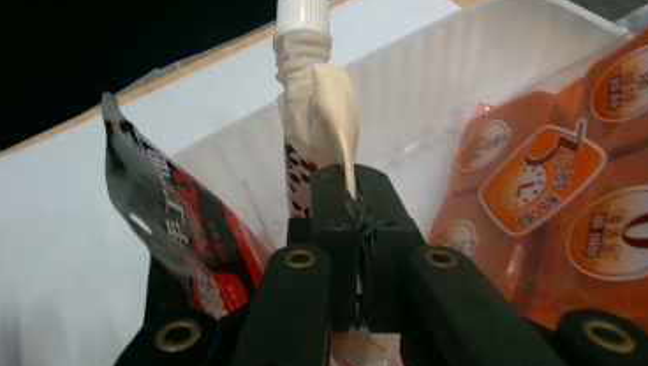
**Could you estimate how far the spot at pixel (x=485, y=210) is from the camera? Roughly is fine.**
It's 19 centimetres away.

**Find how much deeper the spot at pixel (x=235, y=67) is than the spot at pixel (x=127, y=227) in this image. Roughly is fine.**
My estimate is 8 centimetres.

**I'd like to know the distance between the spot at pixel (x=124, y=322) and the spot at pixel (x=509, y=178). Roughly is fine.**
Looks like 24 centimetres.

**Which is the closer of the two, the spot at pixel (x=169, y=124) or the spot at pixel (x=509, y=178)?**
Should be the spot at pixel (x=509, y=178).

